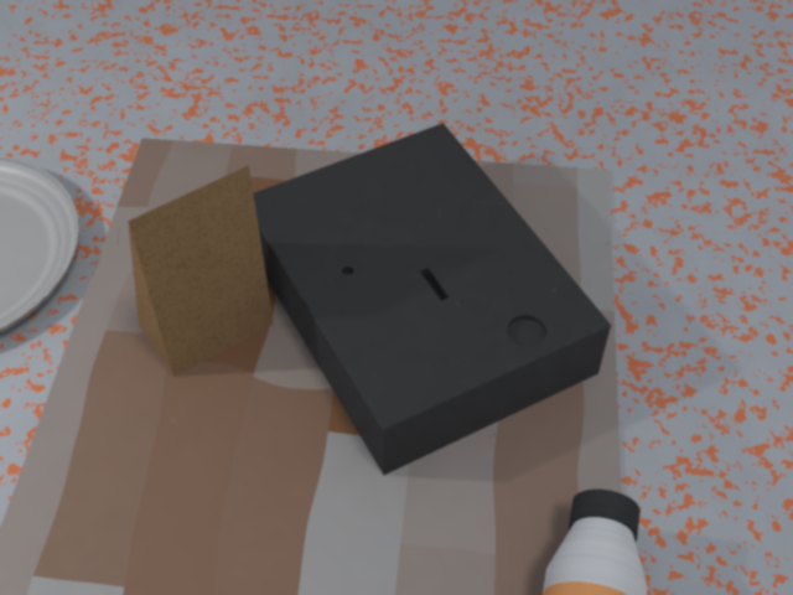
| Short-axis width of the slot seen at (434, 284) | 5 mm |
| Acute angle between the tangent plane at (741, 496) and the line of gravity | 90 deg |
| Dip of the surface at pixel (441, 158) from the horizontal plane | 0 deg |
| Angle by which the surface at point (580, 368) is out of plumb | 0 deg |
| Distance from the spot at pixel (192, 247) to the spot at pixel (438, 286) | 124 mm |
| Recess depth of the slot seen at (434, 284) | 9 mm |
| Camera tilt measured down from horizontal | 51 deg |
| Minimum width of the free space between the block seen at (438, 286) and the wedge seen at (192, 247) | 9 mm |
